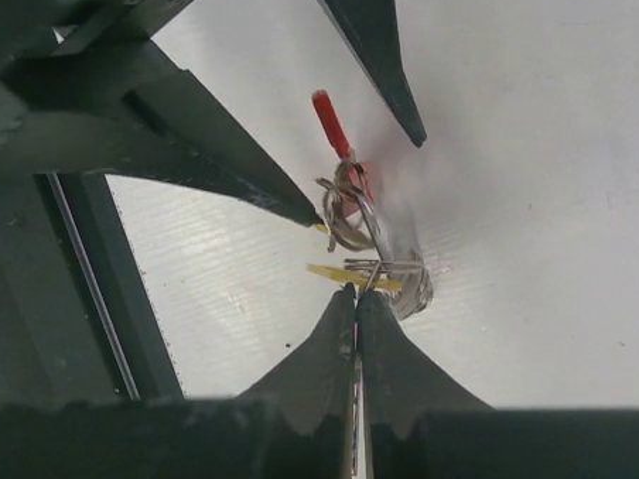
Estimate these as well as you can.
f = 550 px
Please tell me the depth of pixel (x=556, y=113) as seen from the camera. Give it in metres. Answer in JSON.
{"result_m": 0.285}
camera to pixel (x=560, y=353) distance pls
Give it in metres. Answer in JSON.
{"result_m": 0.312}
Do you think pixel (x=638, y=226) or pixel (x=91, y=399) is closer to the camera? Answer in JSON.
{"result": "pixel (x=638, y=226)"}
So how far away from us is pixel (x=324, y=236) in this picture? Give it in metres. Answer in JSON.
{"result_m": 0.310}
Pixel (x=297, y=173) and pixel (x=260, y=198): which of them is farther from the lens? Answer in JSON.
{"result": "pixel (x=297, y=173)"}
